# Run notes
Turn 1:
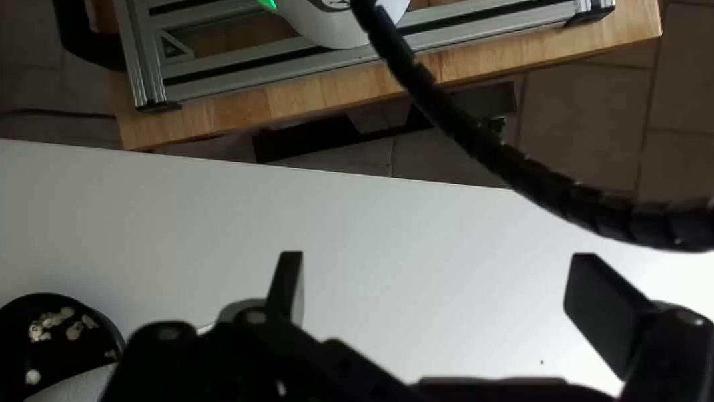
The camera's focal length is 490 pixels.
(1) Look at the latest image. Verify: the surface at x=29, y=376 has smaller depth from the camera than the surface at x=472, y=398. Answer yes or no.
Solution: no
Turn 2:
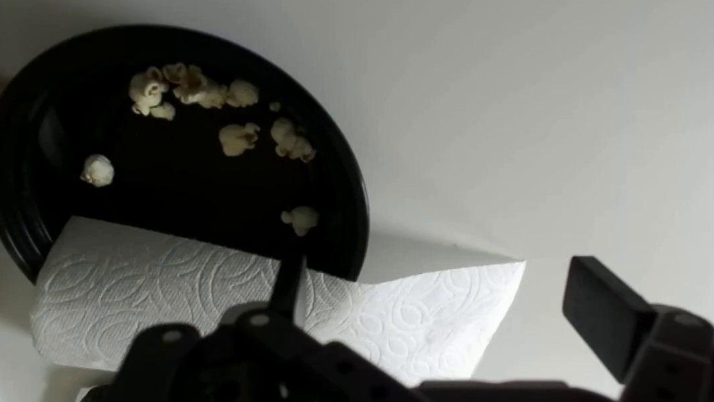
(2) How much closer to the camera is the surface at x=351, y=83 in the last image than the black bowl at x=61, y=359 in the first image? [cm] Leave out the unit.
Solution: 32.7
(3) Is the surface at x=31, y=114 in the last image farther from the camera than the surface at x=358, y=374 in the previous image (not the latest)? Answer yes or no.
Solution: yes
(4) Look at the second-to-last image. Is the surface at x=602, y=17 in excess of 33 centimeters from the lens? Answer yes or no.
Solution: yes
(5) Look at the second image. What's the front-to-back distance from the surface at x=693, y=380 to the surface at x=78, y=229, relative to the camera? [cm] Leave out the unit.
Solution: 16.5
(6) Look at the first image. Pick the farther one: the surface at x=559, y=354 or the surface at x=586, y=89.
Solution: surface at x=586, y=89
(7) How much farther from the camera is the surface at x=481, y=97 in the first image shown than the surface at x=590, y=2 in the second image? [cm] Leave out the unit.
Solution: 94.3
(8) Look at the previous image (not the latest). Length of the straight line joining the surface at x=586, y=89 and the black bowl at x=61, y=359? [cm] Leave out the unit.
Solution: 121.9
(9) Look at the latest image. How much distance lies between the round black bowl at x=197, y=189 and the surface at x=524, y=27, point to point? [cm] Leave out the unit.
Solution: 18.8
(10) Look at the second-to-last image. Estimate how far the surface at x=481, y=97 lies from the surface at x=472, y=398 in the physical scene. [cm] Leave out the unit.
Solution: 115.1
